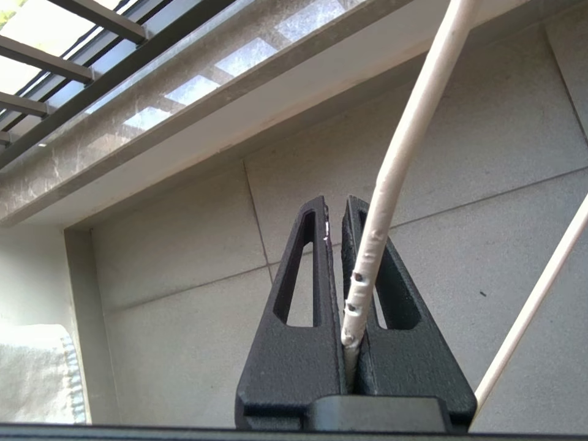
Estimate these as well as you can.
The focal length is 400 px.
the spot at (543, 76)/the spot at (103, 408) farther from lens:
spot at (103, 408)
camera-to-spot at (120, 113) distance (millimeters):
691
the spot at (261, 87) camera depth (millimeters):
623
